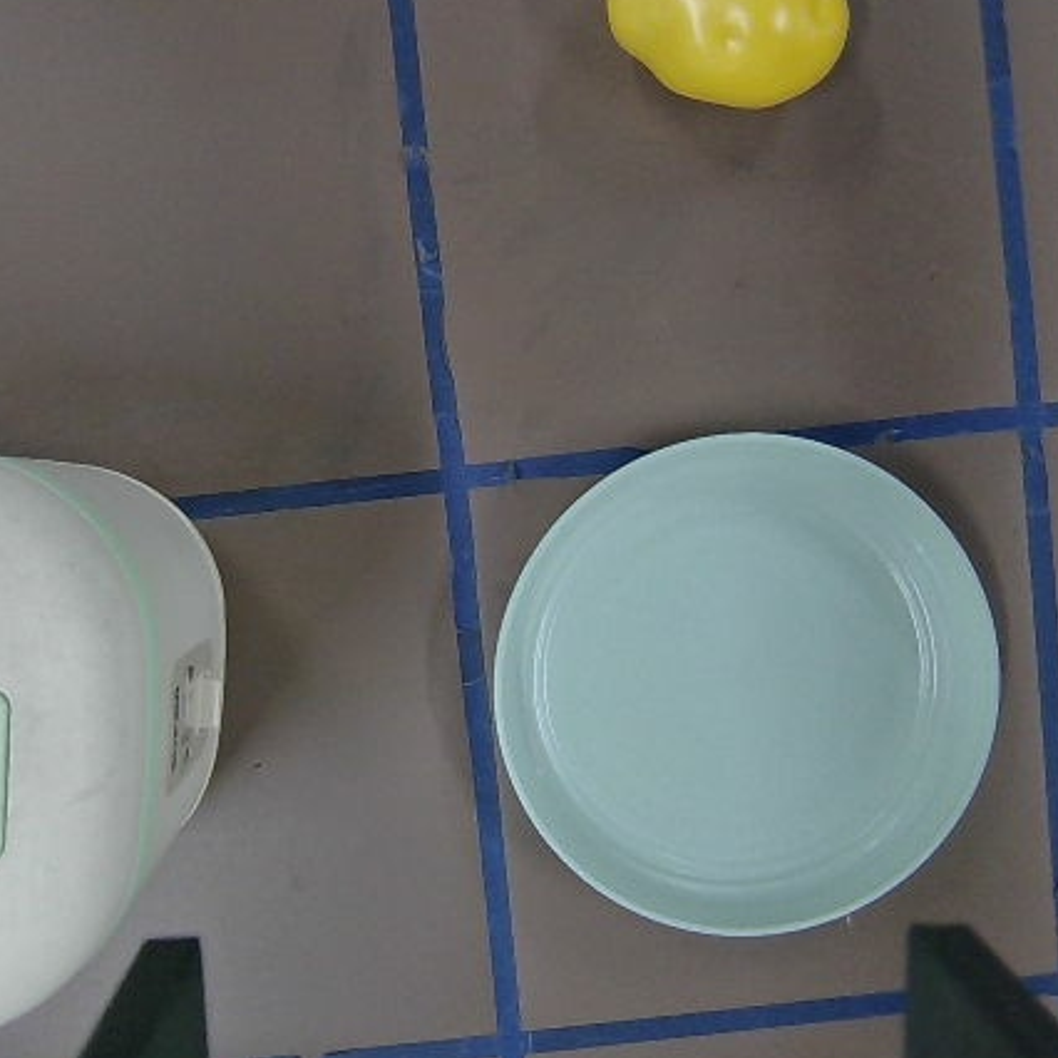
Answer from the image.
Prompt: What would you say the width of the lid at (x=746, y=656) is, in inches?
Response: 8.1

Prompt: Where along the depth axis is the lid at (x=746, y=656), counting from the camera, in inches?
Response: 18.7

